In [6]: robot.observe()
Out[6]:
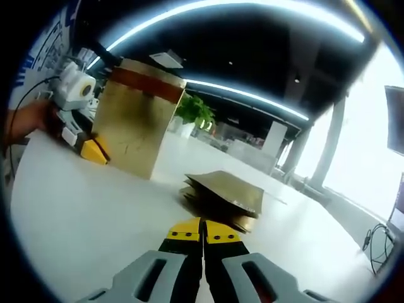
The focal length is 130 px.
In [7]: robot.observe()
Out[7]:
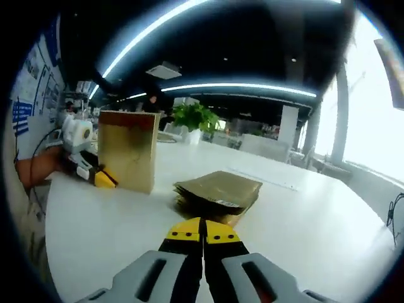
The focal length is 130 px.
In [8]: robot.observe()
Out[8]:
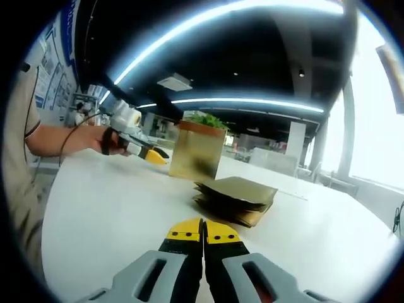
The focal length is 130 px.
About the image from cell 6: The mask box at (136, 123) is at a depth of 169 mm.
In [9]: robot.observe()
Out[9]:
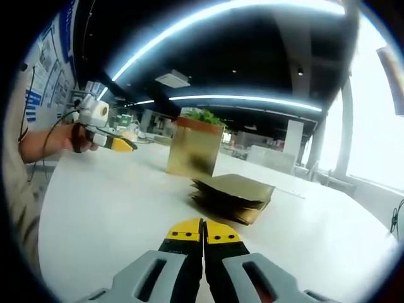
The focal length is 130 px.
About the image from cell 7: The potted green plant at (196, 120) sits 914 mm from the camera.
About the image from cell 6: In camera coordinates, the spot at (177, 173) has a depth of 288 mm.
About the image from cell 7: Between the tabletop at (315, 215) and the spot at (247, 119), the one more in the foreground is the tabletop at (315, 215).
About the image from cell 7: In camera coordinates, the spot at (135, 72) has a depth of 3611 mm.
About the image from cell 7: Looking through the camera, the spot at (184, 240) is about 74 mm away.
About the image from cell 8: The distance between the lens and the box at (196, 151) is 345 mm.
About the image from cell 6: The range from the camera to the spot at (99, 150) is 157 mm.
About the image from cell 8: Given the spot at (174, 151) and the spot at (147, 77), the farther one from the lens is the spot at (147, 77).
